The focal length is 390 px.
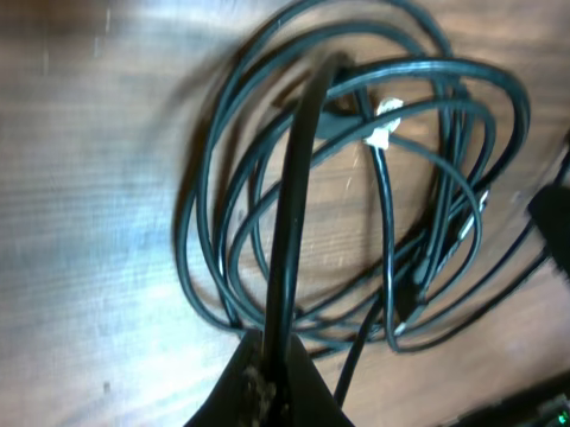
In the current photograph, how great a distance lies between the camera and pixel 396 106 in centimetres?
14.6

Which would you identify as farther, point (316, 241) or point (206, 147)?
point (316, 241)

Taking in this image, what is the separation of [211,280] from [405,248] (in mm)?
101

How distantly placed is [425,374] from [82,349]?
260 millimetres

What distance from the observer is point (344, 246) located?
0.184 m

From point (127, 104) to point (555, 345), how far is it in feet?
1.512

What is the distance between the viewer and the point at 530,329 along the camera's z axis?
0.343 m

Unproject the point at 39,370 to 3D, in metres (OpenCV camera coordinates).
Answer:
(-0.101, 0.065, 0.155)

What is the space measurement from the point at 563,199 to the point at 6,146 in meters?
0.175

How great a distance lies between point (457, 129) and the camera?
0.167 metres

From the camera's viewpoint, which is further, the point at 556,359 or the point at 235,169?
the point at 556,359

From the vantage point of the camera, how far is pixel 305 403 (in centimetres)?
6.0

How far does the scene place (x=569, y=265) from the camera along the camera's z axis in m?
0.131

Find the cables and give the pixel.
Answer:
(372, 191)

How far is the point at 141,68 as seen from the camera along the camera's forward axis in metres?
0.107

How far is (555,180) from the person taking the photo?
221 millimetres

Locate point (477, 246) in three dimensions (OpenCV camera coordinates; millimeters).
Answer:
(108, 18, 218)

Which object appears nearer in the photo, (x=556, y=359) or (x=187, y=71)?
(x=187, y=71)
